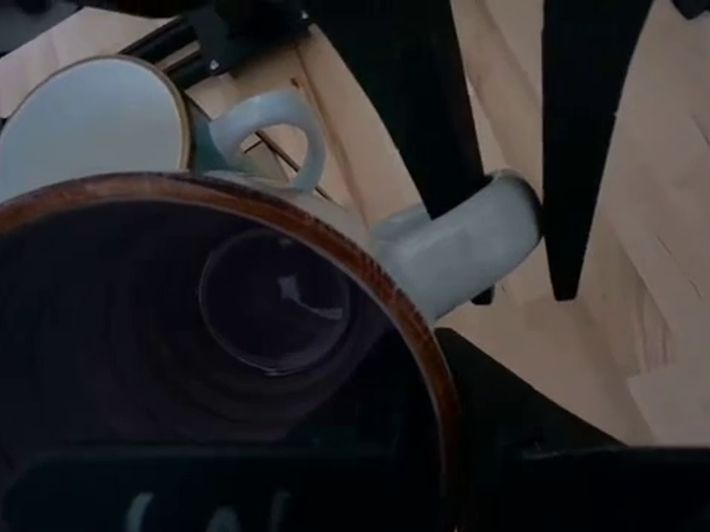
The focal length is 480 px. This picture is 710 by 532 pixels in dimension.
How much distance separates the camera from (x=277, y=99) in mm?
163

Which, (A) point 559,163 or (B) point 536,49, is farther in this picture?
(B) point 536,49

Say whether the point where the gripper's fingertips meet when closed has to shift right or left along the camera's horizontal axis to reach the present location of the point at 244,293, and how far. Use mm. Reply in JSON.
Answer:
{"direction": "left", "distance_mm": 48}

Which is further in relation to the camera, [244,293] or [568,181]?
[244,293]

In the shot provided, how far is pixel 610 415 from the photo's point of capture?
33.9cm

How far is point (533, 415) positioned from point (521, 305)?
330 mm

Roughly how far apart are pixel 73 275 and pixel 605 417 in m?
0.357

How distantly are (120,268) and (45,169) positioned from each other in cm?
11.8

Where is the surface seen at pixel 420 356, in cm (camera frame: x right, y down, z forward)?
(1.0, 1.4, 7.3)

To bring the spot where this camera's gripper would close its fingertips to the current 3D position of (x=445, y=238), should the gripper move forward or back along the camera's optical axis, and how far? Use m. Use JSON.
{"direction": "back", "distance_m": 0.028}

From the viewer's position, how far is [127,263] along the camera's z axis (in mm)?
114

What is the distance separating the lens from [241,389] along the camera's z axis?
142 mm

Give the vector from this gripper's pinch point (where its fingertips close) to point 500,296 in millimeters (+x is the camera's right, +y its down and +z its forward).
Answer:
(102, 5, 274)

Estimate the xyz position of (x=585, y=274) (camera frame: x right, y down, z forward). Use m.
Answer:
(0.181, 0.006, 0.365)

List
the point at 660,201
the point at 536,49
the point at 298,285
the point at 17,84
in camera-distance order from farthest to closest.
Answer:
1. the point at 17,84
2. the point at 536,49
3. the point at 660,201
4. the point at 298,285

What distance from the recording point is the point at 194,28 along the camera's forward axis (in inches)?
20.67

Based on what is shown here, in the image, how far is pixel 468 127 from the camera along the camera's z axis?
0.092 meters

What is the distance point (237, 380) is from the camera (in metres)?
0.143

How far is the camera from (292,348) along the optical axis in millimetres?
144

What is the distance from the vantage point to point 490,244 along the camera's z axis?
0.265 feet

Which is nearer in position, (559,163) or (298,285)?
(559,163)

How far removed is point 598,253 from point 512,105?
0.490 ft

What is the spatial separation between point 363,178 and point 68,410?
0.355m

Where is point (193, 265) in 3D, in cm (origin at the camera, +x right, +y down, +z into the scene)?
(-4.3, 0.0, 13.0)

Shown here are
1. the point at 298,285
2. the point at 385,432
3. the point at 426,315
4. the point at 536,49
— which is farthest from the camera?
the point at 536,49

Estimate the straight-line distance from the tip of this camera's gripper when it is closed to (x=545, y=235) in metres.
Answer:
0.039

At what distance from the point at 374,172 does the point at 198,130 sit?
0.280 m
